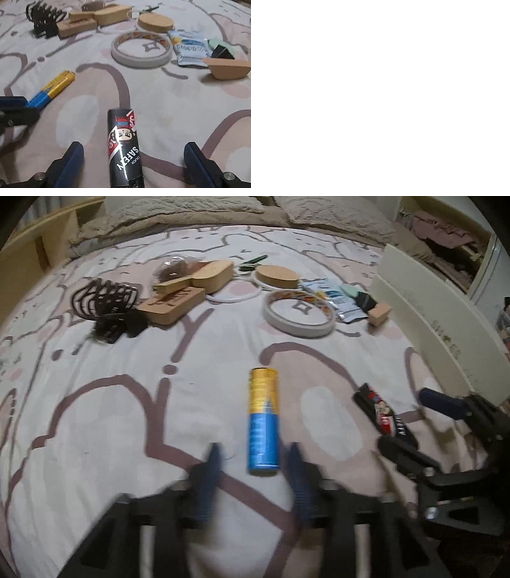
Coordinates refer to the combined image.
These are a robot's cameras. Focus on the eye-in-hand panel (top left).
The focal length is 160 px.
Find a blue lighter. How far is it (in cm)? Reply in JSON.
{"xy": [53, 90], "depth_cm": 16.1}
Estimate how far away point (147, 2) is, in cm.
37.7
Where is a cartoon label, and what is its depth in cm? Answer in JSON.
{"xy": [125, 157], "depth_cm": 11.5}
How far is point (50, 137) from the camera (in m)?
0.132
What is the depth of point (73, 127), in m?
0.141
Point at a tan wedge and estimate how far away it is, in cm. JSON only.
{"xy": [227, 70], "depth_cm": 17.9}
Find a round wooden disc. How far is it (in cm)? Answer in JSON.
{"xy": [155, 22], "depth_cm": 25.5}
